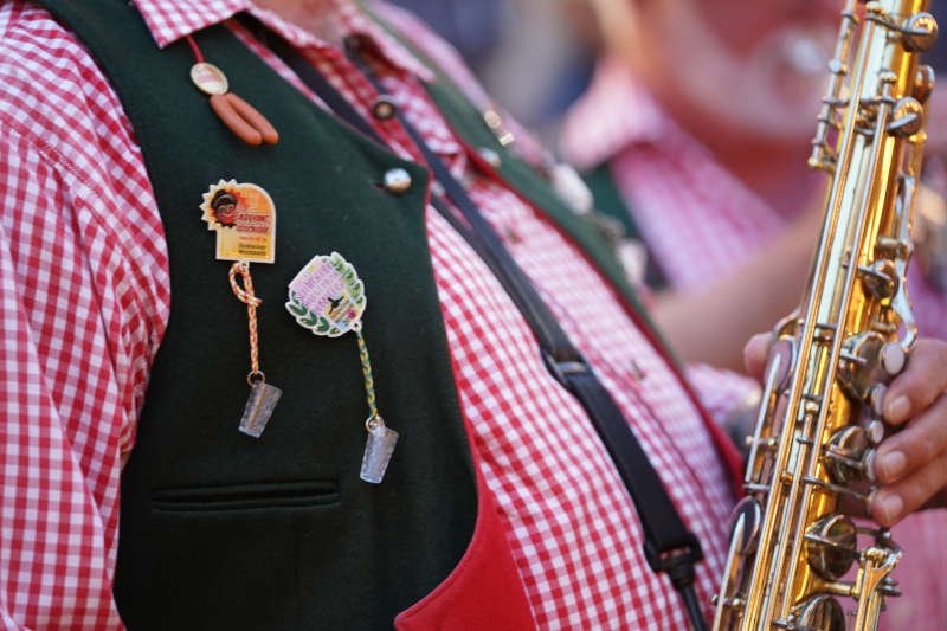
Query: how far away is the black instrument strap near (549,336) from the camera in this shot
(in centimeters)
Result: 110 centimeters
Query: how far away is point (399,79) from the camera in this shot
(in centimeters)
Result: 123 centimeters
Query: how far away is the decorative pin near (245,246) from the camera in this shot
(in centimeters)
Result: 99 centimeters
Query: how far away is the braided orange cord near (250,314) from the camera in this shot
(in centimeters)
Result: 98 centimeters
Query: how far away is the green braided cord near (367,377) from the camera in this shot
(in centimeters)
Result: 100 centimeters
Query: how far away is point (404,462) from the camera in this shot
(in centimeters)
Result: 100 centimeters
